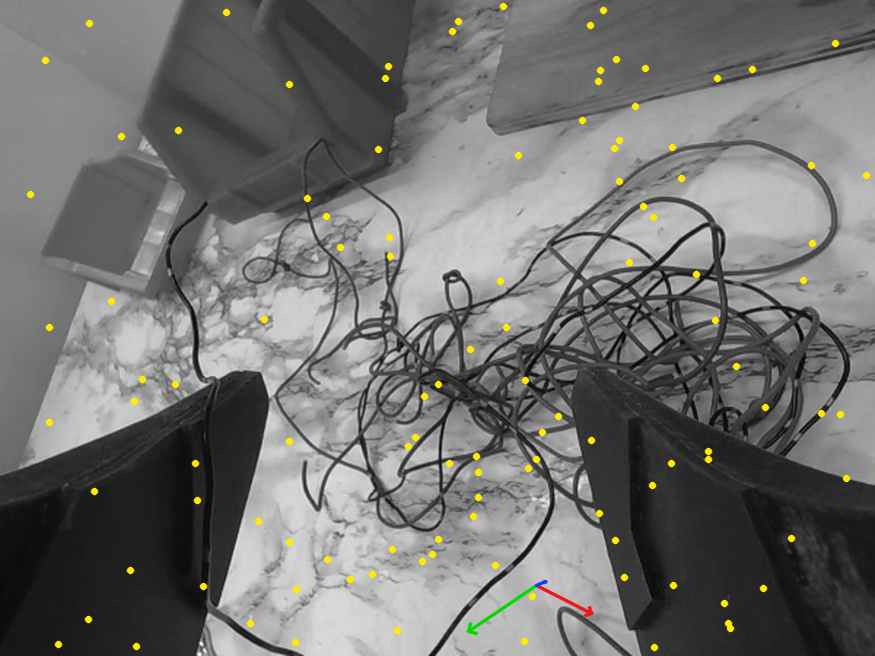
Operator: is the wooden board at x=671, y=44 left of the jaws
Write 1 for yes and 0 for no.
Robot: 0
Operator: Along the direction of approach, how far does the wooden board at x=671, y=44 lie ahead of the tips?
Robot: 17.4 cm
